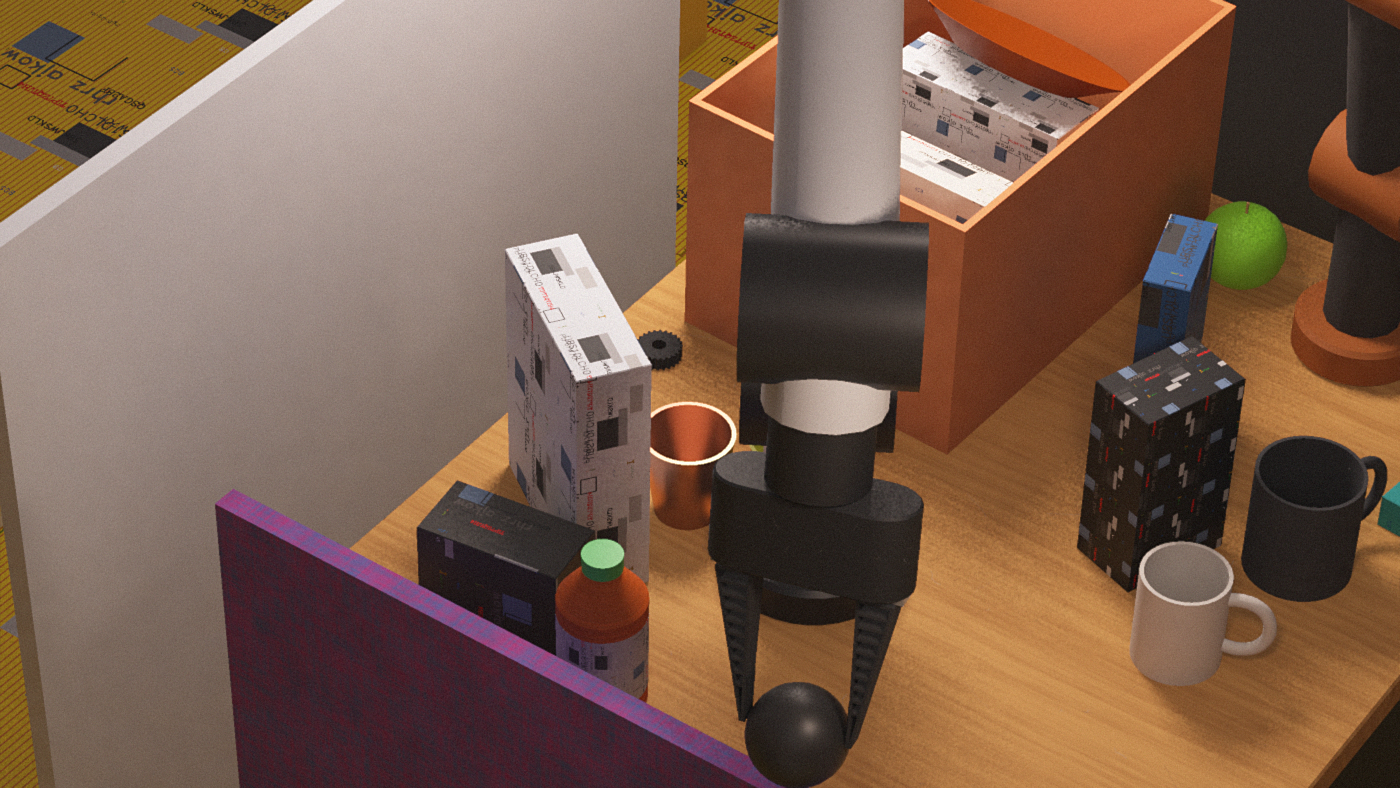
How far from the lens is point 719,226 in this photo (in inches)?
117.07

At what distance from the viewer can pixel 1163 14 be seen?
121.08 inches

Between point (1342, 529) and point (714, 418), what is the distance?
0.476 m

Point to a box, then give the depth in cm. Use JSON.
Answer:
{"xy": [1159, 457], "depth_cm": 275.0}

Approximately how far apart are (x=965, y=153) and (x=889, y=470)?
0.949 ft

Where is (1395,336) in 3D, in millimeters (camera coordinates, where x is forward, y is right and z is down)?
(3008, 554, -46)

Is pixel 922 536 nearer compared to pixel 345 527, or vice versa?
pixel 922 536

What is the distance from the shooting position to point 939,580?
2.834 meters

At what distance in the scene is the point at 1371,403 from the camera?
2999mm

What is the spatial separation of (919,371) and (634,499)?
54.2 cm

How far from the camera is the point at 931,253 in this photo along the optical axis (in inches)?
111.62

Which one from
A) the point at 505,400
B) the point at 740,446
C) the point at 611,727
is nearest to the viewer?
the point at 611,727

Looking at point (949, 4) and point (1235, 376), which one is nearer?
point (1235, 376)

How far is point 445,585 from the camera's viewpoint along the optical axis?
277.0 cm

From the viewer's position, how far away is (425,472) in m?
3.430

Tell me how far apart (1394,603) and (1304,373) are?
26.8 centimetres

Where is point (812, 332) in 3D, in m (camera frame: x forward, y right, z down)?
(2.250, 0.067, -0.037)

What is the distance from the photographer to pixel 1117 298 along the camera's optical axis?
10.124 ft
